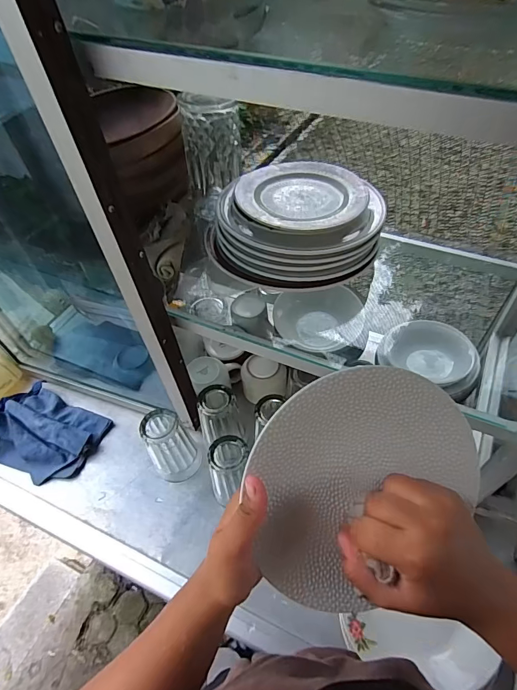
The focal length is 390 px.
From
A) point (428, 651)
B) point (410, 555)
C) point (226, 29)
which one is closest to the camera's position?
point (410, 555)

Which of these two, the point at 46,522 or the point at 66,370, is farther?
the point at 66,370

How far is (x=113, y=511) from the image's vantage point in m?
0.617

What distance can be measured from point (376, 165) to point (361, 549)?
57.3cm

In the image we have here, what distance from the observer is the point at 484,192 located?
595 millimetres

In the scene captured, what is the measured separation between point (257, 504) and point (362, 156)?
0.569 m

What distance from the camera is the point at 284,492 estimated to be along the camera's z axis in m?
0.301

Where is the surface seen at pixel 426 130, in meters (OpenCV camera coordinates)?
(0.248, -0.313, 0.583)

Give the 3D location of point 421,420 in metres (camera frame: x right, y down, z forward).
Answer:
(0.137, 0.063, 0.317)

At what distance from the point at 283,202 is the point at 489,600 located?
0.468 m

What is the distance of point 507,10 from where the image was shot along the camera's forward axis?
0.275m

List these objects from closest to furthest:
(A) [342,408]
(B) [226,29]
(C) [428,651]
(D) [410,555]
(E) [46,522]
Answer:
(D) [410,555], (A) [342,408], (B) [226,29], (C) [428,651], (E) [46,522]

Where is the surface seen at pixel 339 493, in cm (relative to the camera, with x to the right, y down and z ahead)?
(6.8, 12.5, 31.7)

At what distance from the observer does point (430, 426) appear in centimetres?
31.8

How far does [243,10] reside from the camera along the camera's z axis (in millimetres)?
423

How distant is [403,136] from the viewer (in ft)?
1.965

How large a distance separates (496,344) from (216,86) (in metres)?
0.580

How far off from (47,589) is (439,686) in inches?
57.83

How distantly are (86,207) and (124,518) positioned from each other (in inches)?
18.28

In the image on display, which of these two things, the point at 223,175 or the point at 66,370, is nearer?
the point at 223,175

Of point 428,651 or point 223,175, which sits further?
point 223,175

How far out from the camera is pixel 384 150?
61.6 centimetres

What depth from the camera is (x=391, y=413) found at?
0.315 metres
